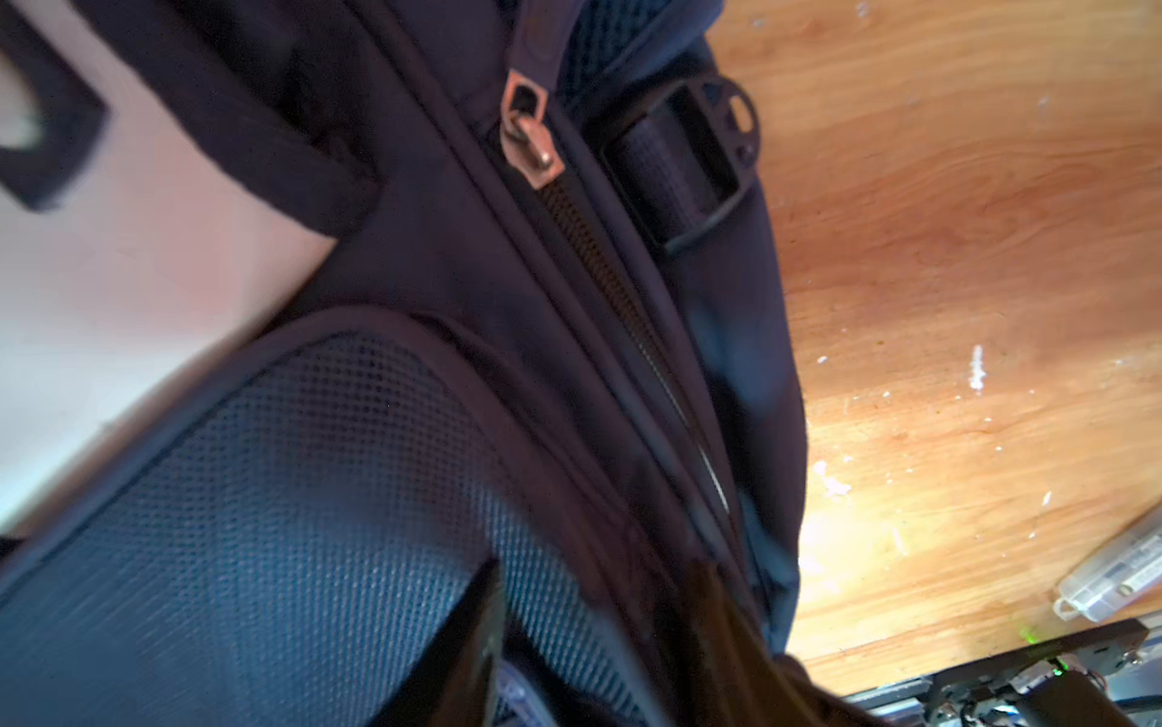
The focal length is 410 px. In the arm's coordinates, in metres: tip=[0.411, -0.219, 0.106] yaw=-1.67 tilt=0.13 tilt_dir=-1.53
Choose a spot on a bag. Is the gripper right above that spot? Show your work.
Bag: pixel (212, 597)
Spot straight below the gripper: (556, 376)
Error right in the picture ~ -0.086 m
Error up in the picture ~ -0.003 m
Picture right, in the arm's axes = (cos(yaw), sin(yaw)) = (cos(-1.67), sin(-1.67)) = (-0.099, -0.995)
Picture up, in the arm's axes = (-sin(yaw), cos(yaw)) = (0.995, -0.099)
Move = error right * picture right + error up * picture up = -0.086 * (-0.099, -0.995) + (-0.003) * (0.995, -0.099) = (0.006, 0.086) m
Goal = tip + move = (0.411, -0.219) + (0.006, 0.086) = (0.417, -0.133) m
Distance to move = sqrt(0.006**2 + 0.086**2) = 0.086 m
Lined up (within 0.02 m)? 0.086 >= 0.02, so no
